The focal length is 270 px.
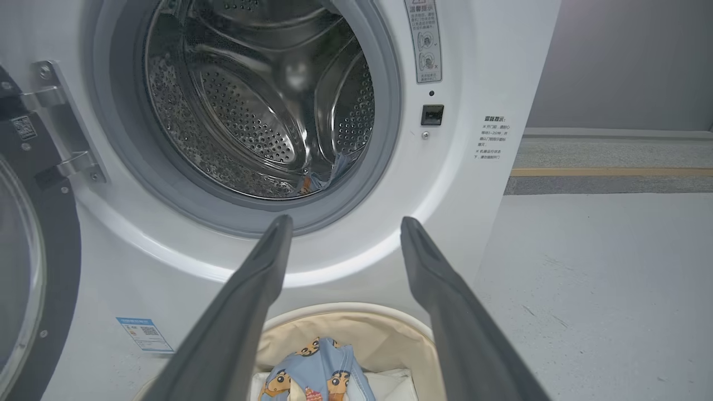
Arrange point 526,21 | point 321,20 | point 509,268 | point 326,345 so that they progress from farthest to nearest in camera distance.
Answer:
point 509,268 → point 321,20 → point 326,345 → point 526,21

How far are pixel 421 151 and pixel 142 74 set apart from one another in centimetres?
34.6

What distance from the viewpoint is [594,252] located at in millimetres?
811

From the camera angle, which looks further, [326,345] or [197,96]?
[197,96]

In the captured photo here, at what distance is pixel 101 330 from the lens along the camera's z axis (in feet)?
1.542

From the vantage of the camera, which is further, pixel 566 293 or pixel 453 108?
pixel 566 293

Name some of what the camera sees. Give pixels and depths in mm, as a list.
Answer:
- perforated steel drum [251,111]: 635 mm

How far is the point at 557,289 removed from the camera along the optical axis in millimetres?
693

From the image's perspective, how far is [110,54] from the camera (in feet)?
0.842

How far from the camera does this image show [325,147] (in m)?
0.685

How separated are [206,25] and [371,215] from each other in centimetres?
50.5

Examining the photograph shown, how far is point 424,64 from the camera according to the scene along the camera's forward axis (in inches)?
10.63

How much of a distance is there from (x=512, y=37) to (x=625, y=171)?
1270mm

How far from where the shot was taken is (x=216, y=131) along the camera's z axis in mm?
635

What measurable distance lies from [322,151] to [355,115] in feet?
0.402

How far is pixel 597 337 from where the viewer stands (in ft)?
1.892

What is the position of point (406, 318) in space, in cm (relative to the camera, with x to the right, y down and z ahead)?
(7.2, 17.7, 38.4)

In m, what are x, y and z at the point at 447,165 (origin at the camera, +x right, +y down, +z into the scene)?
(0.105, -0.033, 0.316)
